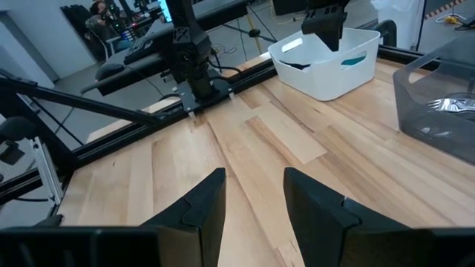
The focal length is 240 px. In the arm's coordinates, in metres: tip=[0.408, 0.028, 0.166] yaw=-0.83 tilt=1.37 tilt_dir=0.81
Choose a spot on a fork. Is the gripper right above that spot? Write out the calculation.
Fork: at (449, 104)
Spot straight below the gripper: below the image
Offset right in the image ≈ 0.225 m
Offset up in the image ≈ 0.190 m
Image right, in the arm's axes = (cos(yaw), sin(yaw)) = (cos(-0.83), sin(-0.83)) = (0.675, -0.738)
Image up, in the arm's axes = (-sin(yaw), cos(yaw)) = (0.738, 0.675)
Move = offset right * image right + offset up * image up = 0.225 * (0.675, -0.738) + 0.190 * (0.738, 0.675) = (0.292, -0.038) m
Goal = tip + move = (0.408, 0.028) + (0.292, -0.038) = (0.700, -0.010) m
Distance to move = sqrt(0.292^2 + (-0.038)^2) = 0.294 m
Lined up (within 0.02 m)? 0.294 >= 0.02, so no
